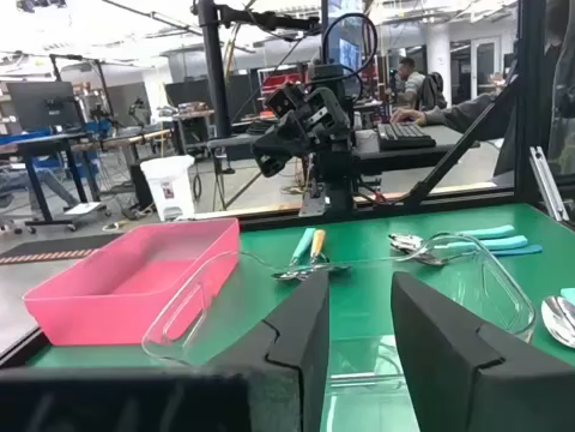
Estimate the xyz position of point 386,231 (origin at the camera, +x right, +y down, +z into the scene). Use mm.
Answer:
(175, 26, 673)

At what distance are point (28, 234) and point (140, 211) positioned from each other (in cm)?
111.9

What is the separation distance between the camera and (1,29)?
4.59 metres

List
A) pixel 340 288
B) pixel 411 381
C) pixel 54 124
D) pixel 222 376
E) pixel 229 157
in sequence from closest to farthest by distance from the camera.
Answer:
pixel 222 376, pixel 411 381, pixel 340 288, pixel 229 157, pixel 54 124

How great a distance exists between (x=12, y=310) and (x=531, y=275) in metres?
3.04

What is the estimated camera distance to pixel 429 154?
3.491ft

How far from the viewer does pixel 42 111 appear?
4012 millimetres

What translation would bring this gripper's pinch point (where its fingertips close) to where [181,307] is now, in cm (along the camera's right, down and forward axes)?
(-14.1, 8.5, 35.0)

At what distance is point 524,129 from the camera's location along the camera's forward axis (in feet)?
2.20

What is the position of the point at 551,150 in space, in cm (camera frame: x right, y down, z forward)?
(50.2, -12.5, 68.9)

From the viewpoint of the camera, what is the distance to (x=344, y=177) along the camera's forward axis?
29.22 inches

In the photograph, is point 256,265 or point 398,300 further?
point 256,265

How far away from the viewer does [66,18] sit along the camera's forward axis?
4.72 m

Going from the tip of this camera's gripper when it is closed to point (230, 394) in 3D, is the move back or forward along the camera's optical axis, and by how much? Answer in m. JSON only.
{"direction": "back", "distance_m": 0.072}

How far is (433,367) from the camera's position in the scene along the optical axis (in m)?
0.07

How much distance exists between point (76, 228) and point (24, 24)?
8.013 feet

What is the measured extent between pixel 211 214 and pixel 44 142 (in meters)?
3.98

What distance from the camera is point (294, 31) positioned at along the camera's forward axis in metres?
1.29

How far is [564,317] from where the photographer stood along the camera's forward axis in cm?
35.0

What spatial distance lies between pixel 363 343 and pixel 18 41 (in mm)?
5659

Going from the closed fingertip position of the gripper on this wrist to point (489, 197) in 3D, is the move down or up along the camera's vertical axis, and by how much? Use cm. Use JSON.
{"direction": "up", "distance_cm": 5.7}

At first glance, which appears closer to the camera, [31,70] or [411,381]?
[411,381]

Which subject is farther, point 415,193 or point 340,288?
point 415,193

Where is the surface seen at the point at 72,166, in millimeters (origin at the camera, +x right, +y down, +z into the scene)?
(-2327, -541, 4458)

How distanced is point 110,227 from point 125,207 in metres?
0.57

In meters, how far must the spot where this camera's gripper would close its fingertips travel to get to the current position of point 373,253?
0.50

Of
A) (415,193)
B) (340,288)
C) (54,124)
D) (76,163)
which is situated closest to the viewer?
(340,288)
